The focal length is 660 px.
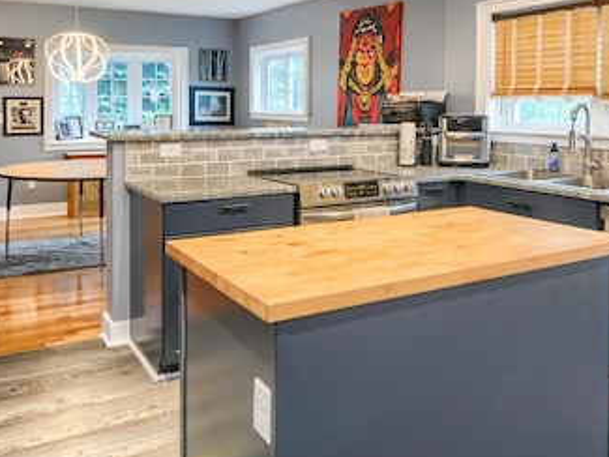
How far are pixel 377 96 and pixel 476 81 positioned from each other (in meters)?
1.46

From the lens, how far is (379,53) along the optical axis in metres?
5.77

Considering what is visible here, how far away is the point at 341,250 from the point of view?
1.84 meters

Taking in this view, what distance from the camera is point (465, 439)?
5.73 ft

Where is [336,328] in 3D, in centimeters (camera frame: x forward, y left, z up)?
(150, -7, -22)

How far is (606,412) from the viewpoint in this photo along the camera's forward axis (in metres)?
2.06

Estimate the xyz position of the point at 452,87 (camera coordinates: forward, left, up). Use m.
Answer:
(4.79, -1.09, 1.05)

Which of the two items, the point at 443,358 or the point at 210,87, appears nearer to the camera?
the point at 443,358

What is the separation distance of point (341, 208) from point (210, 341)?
184cm

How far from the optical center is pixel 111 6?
7518 millimetres

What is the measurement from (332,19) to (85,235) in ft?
10.7

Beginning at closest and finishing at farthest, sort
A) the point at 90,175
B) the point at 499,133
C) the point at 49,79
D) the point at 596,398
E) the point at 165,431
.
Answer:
the point at 596,398 → the point at 165,431 → the point at 499,133 → the point at 90,175 → the point at 49,79

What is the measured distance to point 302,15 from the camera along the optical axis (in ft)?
22.9

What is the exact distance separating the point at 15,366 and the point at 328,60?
4.27 metres

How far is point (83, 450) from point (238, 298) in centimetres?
153

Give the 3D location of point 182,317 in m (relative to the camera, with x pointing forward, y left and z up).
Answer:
(1.97, 0.35, -0.25)

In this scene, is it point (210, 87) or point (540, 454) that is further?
point (210, 87)

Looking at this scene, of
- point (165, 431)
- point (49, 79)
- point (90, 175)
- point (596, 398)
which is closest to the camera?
point (596, 398)

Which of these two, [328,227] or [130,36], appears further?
[130,36]

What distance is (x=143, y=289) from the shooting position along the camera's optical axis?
3.53 meters

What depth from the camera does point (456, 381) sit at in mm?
1711

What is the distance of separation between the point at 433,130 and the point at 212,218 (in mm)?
2014

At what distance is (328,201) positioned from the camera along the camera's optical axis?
137 inches
